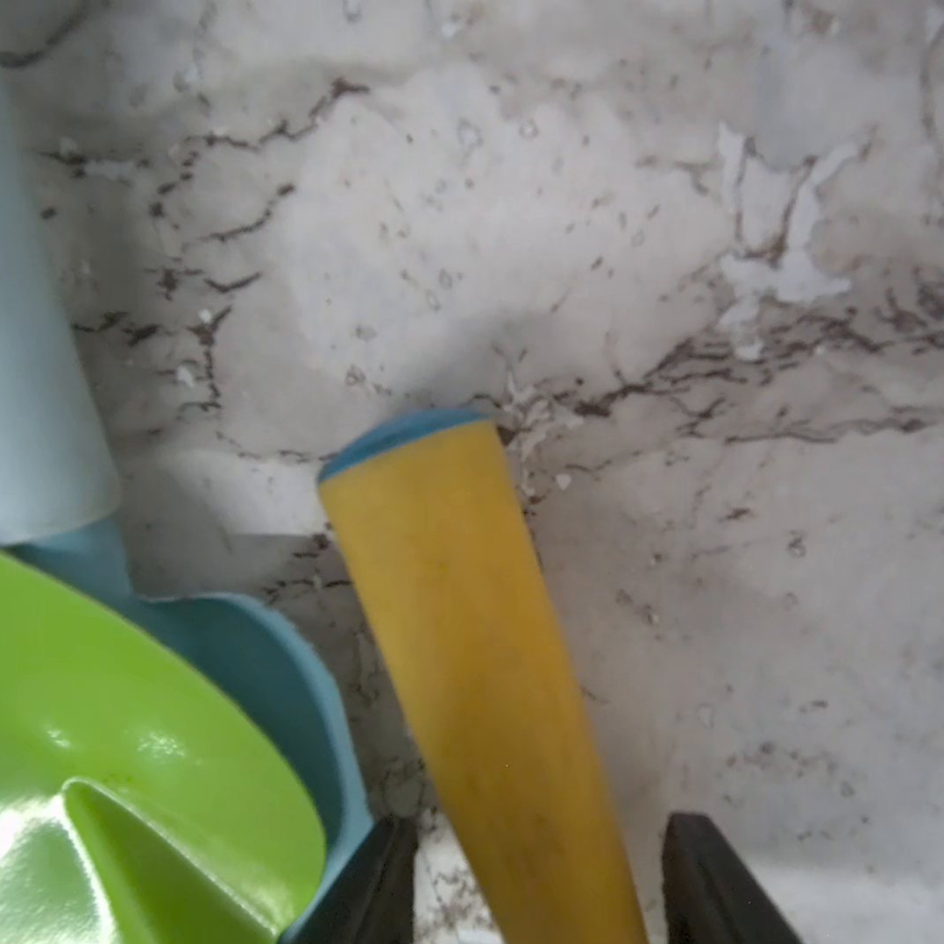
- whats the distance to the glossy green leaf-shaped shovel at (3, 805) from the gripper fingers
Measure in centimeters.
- 8.3 cm
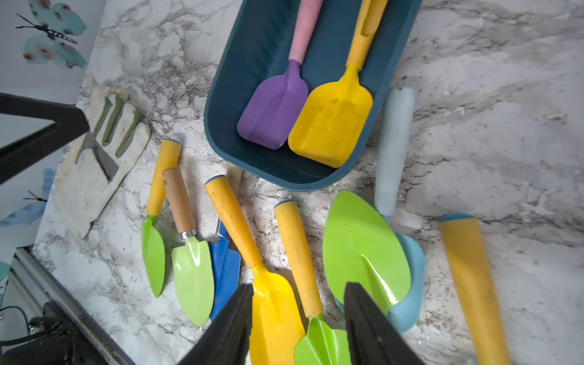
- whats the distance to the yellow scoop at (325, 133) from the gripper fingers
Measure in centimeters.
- 15.6 cm
